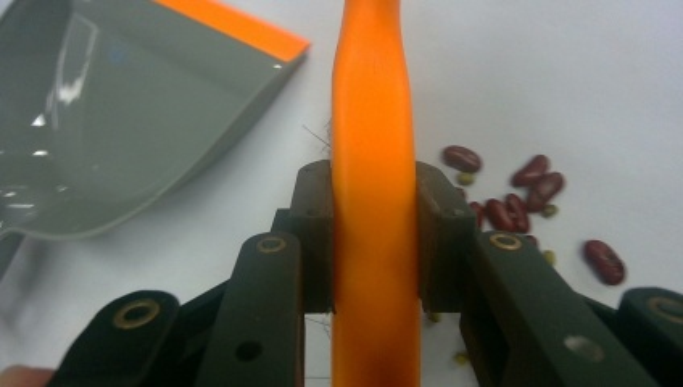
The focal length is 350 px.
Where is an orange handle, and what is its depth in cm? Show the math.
Pixel: (376, 323)
Edges: (334, 193), (414, 193)
Apparent span = 414 - 334 = 80 px
True span ~ 1.8 cm
Depth = focal length * true span / apparent span = 350 * 1.8 / 80 = 7.9 cm
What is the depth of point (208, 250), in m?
0.174
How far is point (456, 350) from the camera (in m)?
0.135
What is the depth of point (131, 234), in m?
0.189
